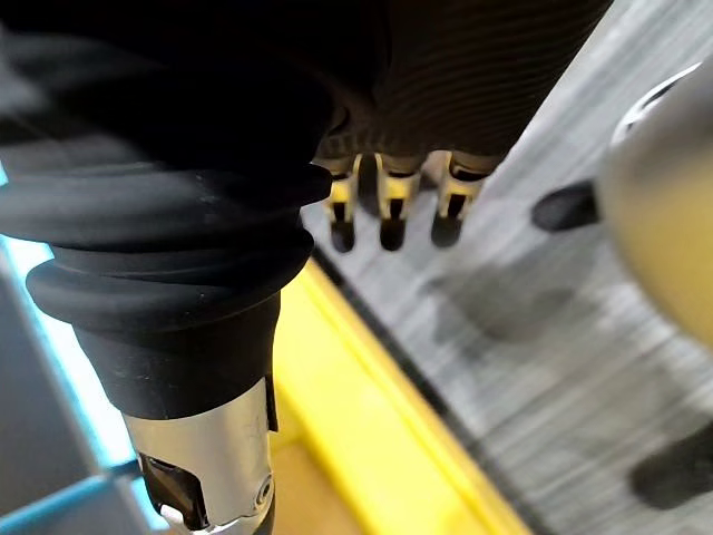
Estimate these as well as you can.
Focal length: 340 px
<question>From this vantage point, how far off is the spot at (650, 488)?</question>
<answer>Depth: 49.3 cm.</answer>
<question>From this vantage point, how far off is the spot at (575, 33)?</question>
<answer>Depth: 6.7 cm.</answer>
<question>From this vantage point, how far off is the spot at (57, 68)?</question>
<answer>Depth: 4.1 cm.</answer>
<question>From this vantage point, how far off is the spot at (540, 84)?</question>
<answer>Depth: 8.0 cm.</answer>
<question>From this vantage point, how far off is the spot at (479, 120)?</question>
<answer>Depth: 8.9 cm.</answer>
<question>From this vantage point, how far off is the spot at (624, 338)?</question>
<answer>Depth: 49.8 cm.</answer>
